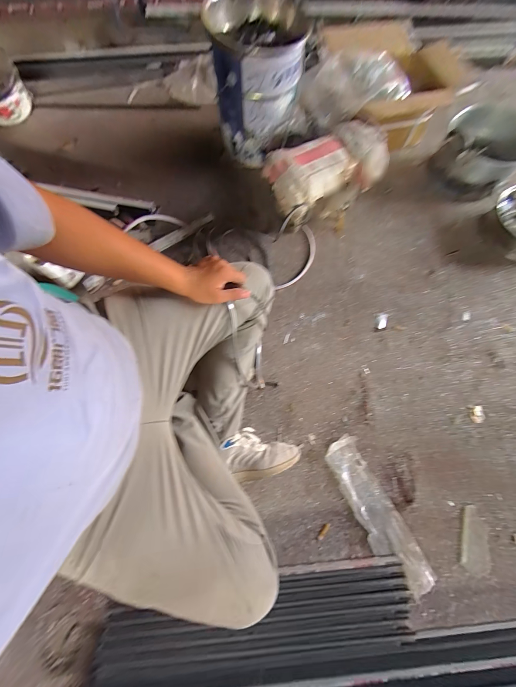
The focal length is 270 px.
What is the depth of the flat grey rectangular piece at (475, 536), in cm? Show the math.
Opposite edges: (474, 504), (474, 576)
Physical size ~ 17.6 cm
Size in the image = 576 - 504 = 72 px
Depth = focal length * physical size / size in the image = 270 * 17.6 / 72 = 66.0 cm
